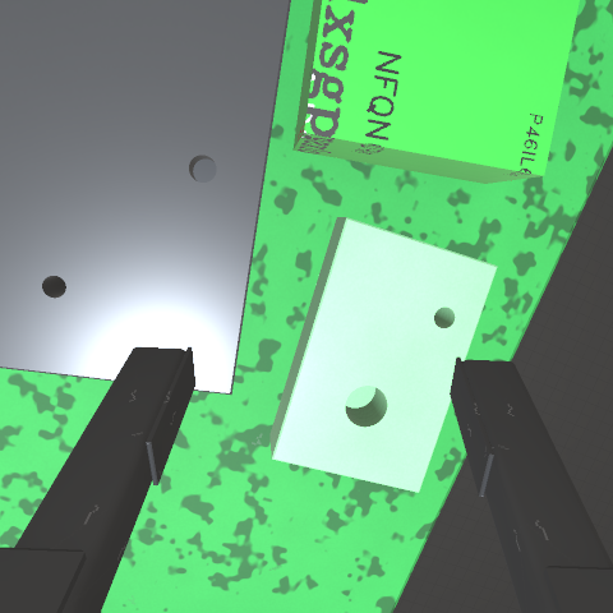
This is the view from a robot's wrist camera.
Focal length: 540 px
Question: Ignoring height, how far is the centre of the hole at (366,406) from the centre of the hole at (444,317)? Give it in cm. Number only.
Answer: 3.5

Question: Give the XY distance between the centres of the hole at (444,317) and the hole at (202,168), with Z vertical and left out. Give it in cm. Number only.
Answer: 7.7

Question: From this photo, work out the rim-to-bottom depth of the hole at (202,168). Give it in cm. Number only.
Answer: 0.9

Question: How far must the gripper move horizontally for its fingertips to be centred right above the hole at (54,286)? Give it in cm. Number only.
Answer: 6.0

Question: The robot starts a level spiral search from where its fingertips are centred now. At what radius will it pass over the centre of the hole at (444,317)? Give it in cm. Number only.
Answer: 4.1

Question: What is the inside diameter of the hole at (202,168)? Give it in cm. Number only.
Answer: 0.6

